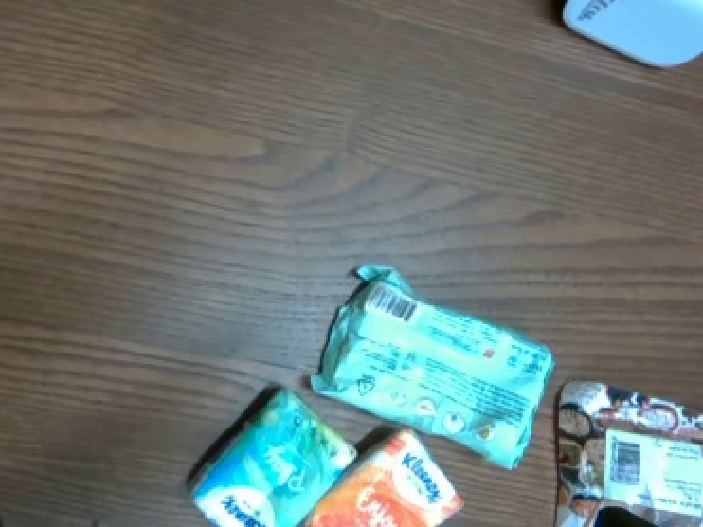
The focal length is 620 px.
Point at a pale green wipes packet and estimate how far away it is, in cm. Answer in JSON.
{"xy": [425, 364], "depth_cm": 32.9}
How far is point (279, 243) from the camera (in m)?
0.342
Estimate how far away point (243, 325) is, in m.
0.337
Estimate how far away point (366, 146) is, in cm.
35.2
